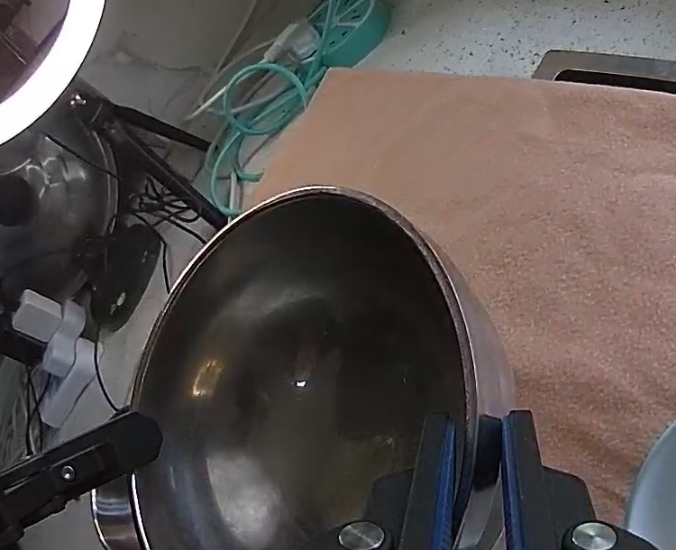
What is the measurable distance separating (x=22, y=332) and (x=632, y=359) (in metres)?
0.624

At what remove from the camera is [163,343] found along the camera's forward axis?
0.207 meters

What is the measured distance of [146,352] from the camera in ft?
0.675

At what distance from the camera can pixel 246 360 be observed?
208 millimetres

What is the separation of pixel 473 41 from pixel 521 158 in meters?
0.192

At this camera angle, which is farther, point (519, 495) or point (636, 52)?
point (636, 52)

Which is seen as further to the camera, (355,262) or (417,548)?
(355,262)

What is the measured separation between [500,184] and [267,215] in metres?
0.180

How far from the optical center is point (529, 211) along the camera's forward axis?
0.980 feet

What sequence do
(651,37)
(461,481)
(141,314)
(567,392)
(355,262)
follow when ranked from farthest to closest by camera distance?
(141,314)
(651,37)
(567,392)
(355,262)
(461,481)

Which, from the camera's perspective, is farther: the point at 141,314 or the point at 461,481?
the point at 141,314

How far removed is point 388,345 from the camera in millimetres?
175

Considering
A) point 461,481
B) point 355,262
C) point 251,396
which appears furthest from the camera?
point 251,396

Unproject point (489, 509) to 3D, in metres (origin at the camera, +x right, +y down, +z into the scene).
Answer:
(0.034, 0.056, 0.120)

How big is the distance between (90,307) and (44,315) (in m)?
0.076

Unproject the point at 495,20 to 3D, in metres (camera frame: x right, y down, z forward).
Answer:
(0.131, -0.231, 0.451)

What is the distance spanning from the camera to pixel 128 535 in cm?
35.6

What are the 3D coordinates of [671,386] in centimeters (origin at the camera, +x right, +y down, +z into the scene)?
(14.2, 4.9, 20.7)

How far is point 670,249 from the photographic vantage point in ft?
0.773

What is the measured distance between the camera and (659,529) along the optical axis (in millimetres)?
150

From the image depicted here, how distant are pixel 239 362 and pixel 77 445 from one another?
0.231ft

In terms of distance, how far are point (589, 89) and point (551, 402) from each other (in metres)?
0.198

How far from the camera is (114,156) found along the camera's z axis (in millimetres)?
699
